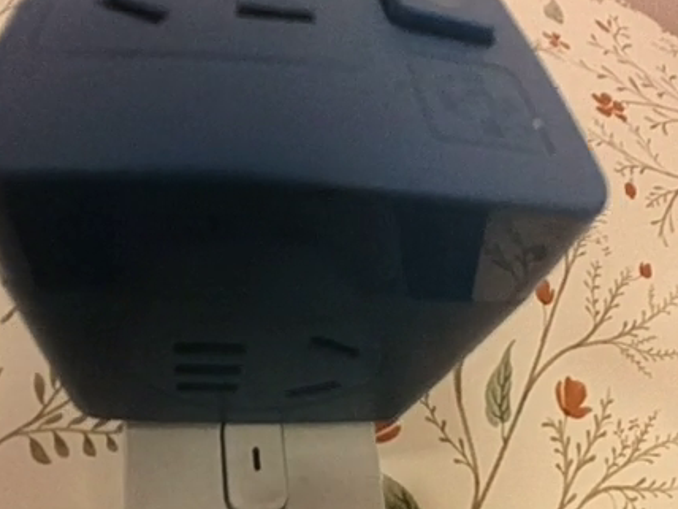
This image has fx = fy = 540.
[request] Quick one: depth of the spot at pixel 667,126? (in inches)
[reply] ~8.7 inches
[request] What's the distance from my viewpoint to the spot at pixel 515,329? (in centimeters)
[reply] ~14.1 centimeters
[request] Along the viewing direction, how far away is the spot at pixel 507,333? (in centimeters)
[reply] ~14.0 centimeters
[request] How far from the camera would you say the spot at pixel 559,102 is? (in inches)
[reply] ~2.1 inches
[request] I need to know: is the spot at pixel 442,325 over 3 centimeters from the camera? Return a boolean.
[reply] True
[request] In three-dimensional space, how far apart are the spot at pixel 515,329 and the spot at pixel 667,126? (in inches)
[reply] ~6.2 inches
